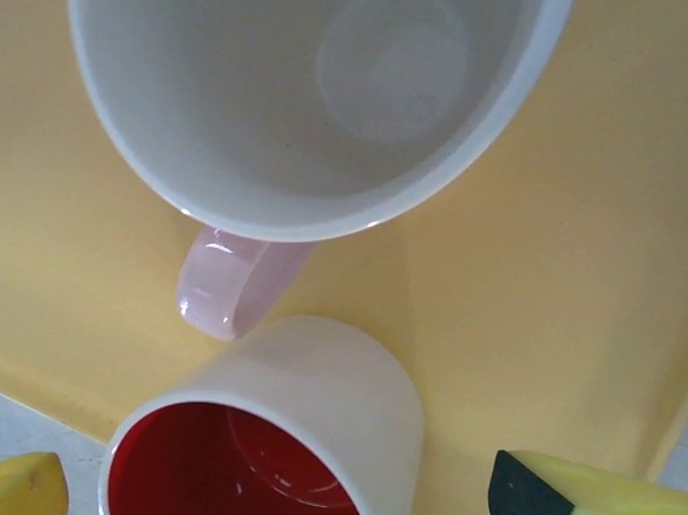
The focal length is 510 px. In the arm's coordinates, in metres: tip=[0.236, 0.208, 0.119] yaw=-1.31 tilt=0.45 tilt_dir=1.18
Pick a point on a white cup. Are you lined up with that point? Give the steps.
White cup: at (295, 108)
Spot straight below the gripper: (333, 397)
Error right in the picture: about -0.023 m
Error up in the picture: about 0.077 m
Picture right, in the arm's axes = (cos(yaw), sin(yaw)) = (cos(-1.31), sin(-1.31)) = (0.258, -0.966)
Picture up, in the arm's axes = (-sin(yaw), cos(yaw)) = (0.966, 0.258)
Move = error right * picture right + error up * picture up = -0.023 * (0.258, -0.966) + 0.077 * (0.966, 0.258) = (0.068, 0.042) m
New position = tip + move = (0.236, 0.208) + (0.068, 0.042) = (0.304, 0.250) m
Length of the move = sqrt(0.068^2 + 0.042^2) = 0.080 m
Lined up (within 0.02 m)? 0.080 >= 0.02, so no
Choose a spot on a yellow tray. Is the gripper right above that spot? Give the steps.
Yellow tray: at (528, 293)
Spot straight below the gripper: (333, 397)
Error right in the picture: about 0.048 m
Error up in the picture: about 0.017 m
Picture right, in the arm's axes = (cos(yaw), sin(yaw)) = (cos(-1.31), sin(-1.31)) = (0.258, -0.966)
Picture up, in the arm's axes = (-sin(yaw), cos(yaw)) = (0.966, 0.258)
Move = error right * picture right + error up * picture up = 0.048 * (0.258, -0.966) + 0.017 * (0.966, 0.258) = (0.029, -0.042) m
New position = tip + move = (0.236, 0.208) + (0.029, -0.042) = (0.265, 0.166) m
Length of the move = sqrt(0.029^2 + (-0.042)^2) = 0.051 m
Lined up (within 0.02 m)? 0.051 >= 0.02, so no
